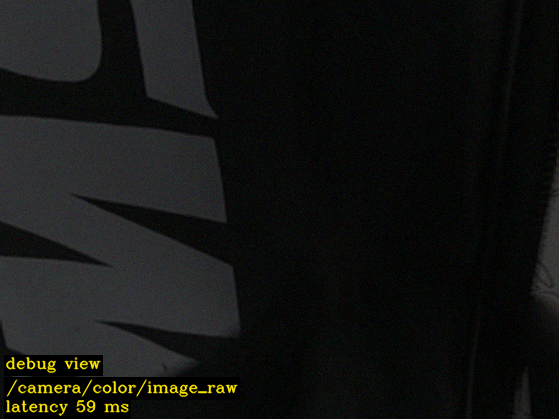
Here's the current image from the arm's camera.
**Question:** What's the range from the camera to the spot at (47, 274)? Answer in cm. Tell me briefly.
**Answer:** Around 17.5 centimeters.

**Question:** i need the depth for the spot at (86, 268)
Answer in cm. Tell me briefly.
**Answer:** Roughly 17.3 centimeters.

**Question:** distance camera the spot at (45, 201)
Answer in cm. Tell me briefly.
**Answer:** Looks like 17.0 centimeters.

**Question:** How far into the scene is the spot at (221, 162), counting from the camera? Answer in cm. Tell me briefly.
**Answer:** Approximately 16.3 centimeters.

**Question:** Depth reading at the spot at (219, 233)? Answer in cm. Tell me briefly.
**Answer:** Close to 16.7 centimeters.

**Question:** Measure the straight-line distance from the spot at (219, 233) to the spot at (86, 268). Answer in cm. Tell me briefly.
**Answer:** approx 2.9 centimeters

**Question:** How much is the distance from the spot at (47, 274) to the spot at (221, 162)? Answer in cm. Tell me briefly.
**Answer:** 4.4 centimeters

